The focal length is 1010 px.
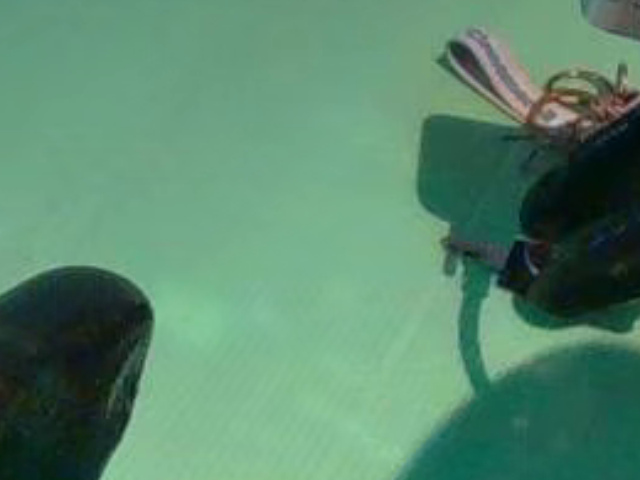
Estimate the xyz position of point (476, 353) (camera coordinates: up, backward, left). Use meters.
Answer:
(-0.034, -0.294, -0.046)

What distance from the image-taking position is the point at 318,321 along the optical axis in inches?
11.72

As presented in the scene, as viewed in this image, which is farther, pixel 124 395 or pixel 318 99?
pixel 318 99

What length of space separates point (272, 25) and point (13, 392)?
32.1 cm

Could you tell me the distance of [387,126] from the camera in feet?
1.15

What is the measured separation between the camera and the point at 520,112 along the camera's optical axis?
35.7 cm

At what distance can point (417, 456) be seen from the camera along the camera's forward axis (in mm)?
273

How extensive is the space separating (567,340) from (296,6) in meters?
0.17

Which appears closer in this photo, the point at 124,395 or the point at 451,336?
the point at 124,395

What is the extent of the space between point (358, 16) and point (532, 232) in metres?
0.12

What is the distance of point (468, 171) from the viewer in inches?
13.36

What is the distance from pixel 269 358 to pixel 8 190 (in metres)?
0.10

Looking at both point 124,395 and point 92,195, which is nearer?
point 124,395

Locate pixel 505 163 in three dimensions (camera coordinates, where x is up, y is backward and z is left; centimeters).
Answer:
(2.6, -34.2, -6.4)

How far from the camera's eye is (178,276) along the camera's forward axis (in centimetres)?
30.5

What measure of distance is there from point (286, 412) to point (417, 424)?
0.04m

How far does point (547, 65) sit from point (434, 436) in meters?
0.17

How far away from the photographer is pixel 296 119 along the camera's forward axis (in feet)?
1.15

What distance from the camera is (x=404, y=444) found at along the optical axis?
0.902 feet

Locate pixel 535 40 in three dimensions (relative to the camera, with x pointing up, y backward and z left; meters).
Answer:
(0.077, -0.386, -0.084)

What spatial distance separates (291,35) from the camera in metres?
0.38
